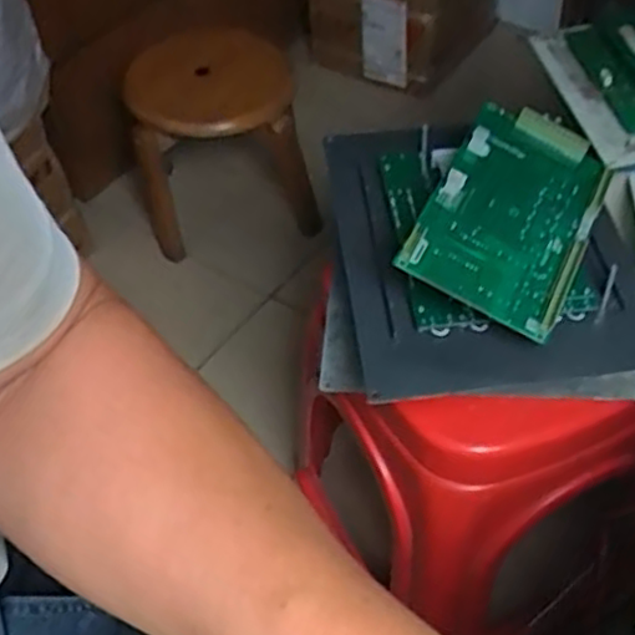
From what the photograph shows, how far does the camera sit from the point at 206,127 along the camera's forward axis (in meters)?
1.187

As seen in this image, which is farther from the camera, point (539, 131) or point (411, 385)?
point (539, 131)

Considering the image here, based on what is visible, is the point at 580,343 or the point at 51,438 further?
the point at 580,343

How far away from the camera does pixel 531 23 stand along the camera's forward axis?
173.7 cm

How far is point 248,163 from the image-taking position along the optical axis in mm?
1443

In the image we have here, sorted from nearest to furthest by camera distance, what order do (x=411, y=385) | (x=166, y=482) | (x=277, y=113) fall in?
(x=166, y=482), (x=411, y=385), (x=277, y=113)

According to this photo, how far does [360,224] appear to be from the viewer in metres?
0.682

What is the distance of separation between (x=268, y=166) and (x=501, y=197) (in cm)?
86.2

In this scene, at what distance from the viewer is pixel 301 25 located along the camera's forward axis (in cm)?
162.8

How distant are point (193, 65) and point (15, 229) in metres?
1.031

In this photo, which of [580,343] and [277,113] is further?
[277,113]

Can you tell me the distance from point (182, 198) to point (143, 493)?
129.6 cm

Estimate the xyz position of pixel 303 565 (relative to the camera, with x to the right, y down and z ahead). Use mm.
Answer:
(-5, 77, 247)

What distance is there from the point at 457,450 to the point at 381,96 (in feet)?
3.837

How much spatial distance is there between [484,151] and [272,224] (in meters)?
0.855

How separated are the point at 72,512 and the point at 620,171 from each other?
57.5 centimetres

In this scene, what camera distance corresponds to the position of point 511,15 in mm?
1810

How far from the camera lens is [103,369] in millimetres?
292

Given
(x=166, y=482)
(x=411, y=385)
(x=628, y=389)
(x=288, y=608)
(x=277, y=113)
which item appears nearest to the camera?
(x=288, y=608)

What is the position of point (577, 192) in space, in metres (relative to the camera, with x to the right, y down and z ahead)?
(0.203, -0.098, 0.624)

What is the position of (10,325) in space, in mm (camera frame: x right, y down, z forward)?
(-100, 3, 276)

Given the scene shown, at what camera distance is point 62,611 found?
39.5 centimetres

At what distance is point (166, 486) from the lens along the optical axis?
0.268m
